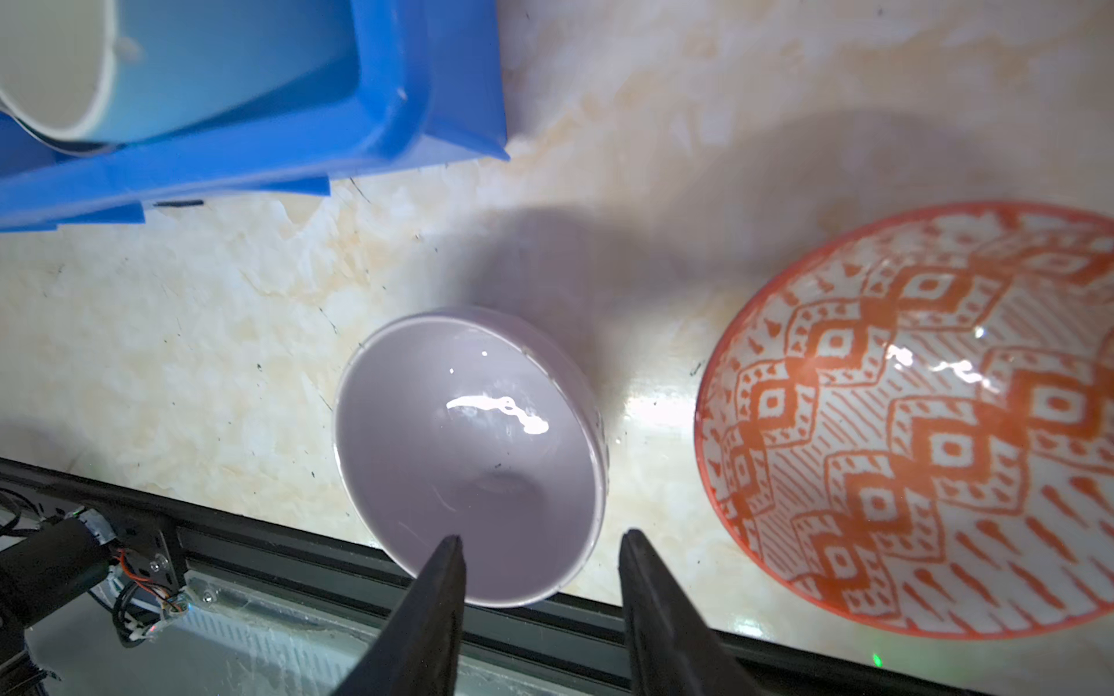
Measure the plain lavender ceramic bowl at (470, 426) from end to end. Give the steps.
Physical span ≈ 11.3 cm
Edge pixels: (446, 310), (498, 606)
Span in pixels = sqrt((498 - 446)^2 + (606 - 310)^2) = 301 px
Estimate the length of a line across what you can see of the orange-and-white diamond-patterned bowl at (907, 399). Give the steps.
Physical span ≈ 11.6 cm
Edge pixels: (904, 214), (904, 632)
Span in pixels = 632 - 214 = 418 px
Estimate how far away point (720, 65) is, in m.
0.147
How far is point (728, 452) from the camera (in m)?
0.138
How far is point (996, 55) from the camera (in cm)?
12.5
